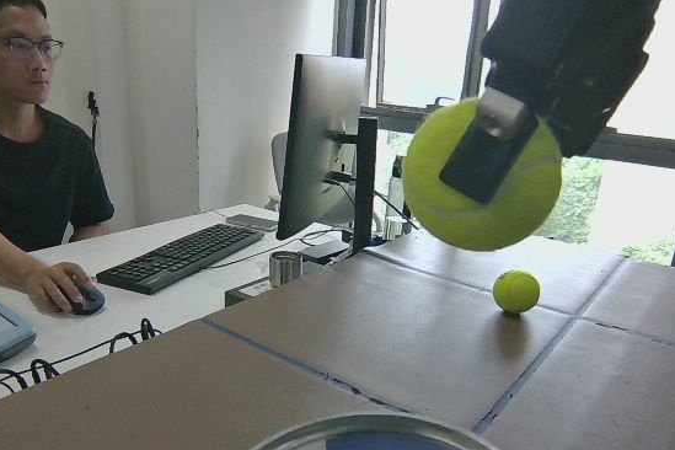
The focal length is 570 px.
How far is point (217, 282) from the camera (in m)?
1.175
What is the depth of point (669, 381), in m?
0.701
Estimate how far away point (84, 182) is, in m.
1.411
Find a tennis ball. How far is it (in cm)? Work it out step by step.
Pixel: (517, 289)
Endpoints: (516, 271), (516, 312)
Apparent span = 312 - 271 = 41 px
Physical span ≈ 6.2 cm
Distance = focal length * physical span / apparent span = 570 * 6.2 / 41 = 86.2 cm
